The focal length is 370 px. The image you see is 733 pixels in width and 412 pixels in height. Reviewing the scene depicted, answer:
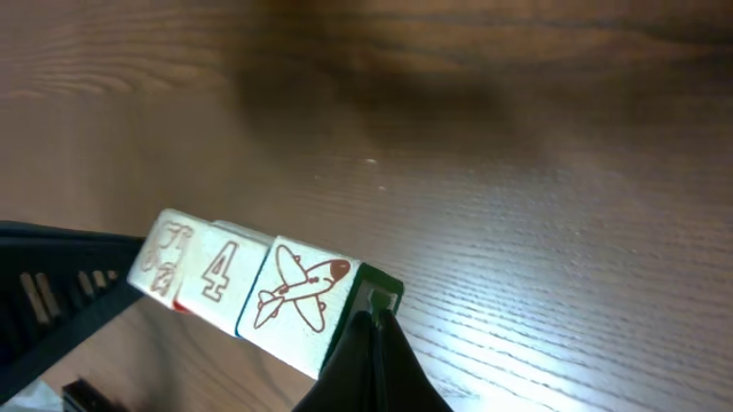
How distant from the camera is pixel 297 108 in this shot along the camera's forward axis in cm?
25.5

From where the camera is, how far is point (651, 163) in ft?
0.508

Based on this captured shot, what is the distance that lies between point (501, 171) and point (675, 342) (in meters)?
0.103

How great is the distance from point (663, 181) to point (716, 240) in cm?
2.9

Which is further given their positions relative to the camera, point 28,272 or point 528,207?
point 528,207

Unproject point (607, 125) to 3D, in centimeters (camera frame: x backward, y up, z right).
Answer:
(-16.2, 3.5, 10.7)

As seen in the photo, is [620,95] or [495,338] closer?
[620,95]

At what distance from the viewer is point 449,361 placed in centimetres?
21.2

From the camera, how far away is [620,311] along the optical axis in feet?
0.542

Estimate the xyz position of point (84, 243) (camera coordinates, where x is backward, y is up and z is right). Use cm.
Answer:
(-13.4, -1.4, -10.1)

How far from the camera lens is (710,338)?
0.150 m

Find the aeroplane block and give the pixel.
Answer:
[300,300]

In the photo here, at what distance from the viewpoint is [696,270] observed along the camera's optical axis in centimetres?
15.0

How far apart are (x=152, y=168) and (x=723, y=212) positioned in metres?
0.410

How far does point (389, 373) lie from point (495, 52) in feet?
0.560

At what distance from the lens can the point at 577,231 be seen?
17.1 centimetres

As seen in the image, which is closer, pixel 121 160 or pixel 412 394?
pixel 412 394

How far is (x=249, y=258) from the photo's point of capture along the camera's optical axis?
112mm
